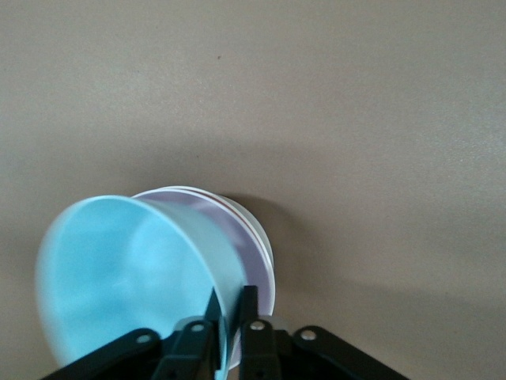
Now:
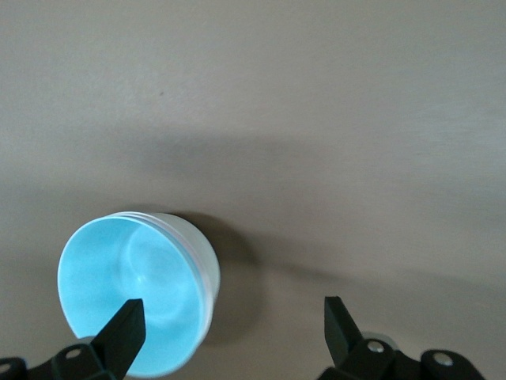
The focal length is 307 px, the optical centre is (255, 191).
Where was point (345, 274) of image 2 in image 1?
[429, 275]
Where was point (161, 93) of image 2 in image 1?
[219, 56]
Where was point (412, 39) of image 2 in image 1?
out of view
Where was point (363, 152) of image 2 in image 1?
[464, 130]
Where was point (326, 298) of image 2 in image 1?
on the gripper
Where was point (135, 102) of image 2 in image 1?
[187, 66]
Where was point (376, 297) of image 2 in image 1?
[468, 305]
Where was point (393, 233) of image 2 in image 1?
[496, 228]
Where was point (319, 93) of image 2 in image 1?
[414, 57]
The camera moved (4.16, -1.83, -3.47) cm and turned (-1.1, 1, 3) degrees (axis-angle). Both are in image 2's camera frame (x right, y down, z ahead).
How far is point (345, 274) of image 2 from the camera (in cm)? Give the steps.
Match in image 1: (429, 275)
Lens distortion: small
Corrected for the turn = (429, 275) rotated by (1.1, -1, -3) degrees = (425, 259)
Shift in x = 425 - 345 = 80 px
Pixels from centre = 425 - 255 = 170 px
Depth = (focal length × move right - pixels from centre × move ahead) / shift = (307 × 4.16 - 170 × (-3.47)) / 80 = (1277.12 - (-589.9)) / 80 = 1867.02 / 80 = 23.3 cm
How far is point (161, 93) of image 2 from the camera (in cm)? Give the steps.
Match in image 1: (219, 56)
Lens distortion: small
Corrected for the turn = (219, 56) rotated by (1.1, -1, -3) degrees = (206, 51)
Shift in x = 206 - 161 = 45 px
Pixels from centre = 206 - 255 = -49 px
Depth = (focal length × move right - pixels from centre × move ahead) / shift = (307 × 4.16 - (-49) × (-3.47)) / 45 = (1277.12 - 170.03) / 45 = 1107.09 / 45 = 24.6 cm
